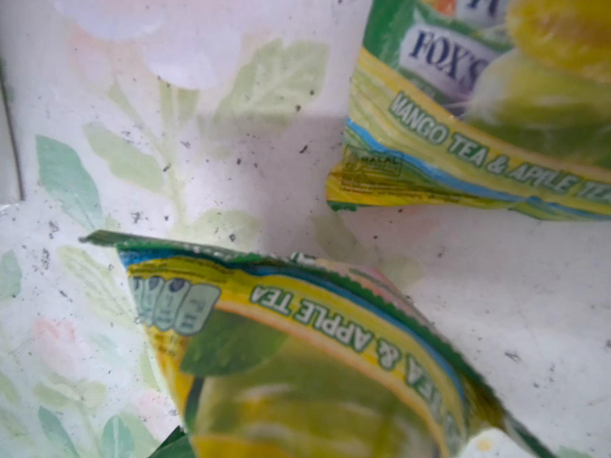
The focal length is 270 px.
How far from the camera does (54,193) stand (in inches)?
5.78

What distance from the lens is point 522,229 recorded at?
0.353ft

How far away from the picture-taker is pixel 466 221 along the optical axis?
111 millimetres

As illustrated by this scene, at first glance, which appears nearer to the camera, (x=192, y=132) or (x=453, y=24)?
(x=453, y=24)

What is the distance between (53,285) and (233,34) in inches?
6.63

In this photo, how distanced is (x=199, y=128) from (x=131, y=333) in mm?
119

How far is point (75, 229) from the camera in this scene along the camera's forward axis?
0.491 feet

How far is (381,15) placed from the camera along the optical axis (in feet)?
0.279

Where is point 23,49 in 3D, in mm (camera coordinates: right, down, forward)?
(-131, -78, 131)

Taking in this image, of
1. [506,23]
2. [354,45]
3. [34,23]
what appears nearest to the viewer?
[506,23]

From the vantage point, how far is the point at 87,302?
16.0 cm

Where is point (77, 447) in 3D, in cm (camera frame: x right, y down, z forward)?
(-17.1, 15.3, 19.5)

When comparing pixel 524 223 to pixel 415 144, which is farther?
pixel 524 223

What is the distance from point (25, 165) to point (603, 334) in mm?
282

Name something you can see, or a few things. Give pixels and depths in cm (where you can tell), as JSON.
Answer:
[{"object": "bowed packet", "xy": [323, 356]}, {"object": "mango-tea packet", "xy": [514, 124], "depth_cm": 7.0}]

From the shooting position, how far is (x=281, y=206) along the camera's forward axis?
0.124 m

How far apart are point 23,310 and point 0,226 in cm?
5.2

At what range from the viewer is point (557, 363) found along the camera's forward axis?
116 millimetres
